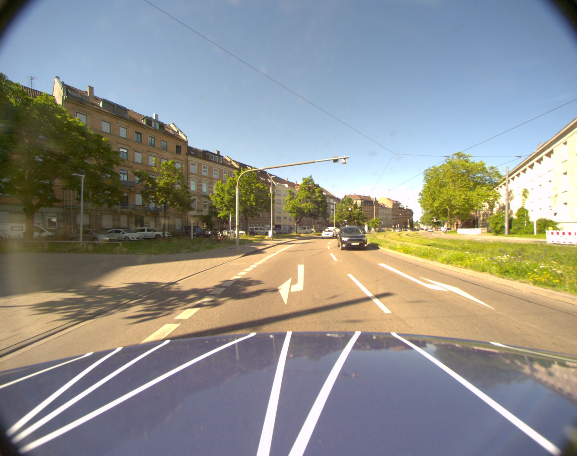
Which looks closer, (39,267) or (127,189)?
(39,267)

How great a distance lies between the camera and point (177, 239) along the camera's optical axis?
24378 mm

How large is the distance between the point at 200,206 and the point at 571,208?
5311cm

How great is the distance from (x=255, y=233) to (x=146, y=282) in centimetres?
3017

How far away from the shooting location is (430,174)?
44.7m

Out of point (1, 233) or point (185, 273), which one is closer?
point (185, 273)

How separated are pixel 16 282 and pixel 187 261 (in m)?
5.20

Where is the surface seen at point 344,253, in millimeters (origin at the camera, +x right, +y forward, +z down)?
(3655, 13350, 1699)

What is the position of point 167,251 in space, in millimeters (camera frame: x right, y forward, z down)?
(-8409, 14121, 1623)

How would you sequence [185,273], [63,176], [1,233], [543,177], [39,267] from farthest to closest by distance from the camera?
[543,177]
[1,233]
[63,176]
[39,267]
[185,273]

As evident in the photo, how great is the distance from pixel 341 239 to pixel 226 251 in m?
8.24

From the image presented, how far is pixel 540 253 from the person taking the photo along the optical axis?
8.66 metres

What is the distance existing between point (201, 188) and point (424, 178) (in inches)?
1897

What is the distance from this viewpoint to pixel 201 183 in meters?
42.3

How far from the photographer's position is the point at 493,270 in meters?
5.84

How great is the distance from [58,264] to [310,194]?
35972mm

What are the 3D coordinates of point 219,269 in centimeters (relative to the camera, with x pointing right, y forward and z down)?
(-305, 900, 184)

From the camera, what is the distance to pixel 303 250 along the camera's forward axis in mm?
16403

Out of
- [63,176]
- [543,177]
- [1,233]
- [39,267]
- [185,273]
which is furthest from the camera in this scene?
[543,177]

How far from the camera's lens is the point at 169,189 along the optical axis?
20729 mm

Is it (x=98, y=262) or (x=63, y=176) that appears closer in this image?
(x=98, y=262)

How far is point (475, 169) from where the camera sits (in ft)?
127

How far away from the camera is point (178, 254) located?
1284cm
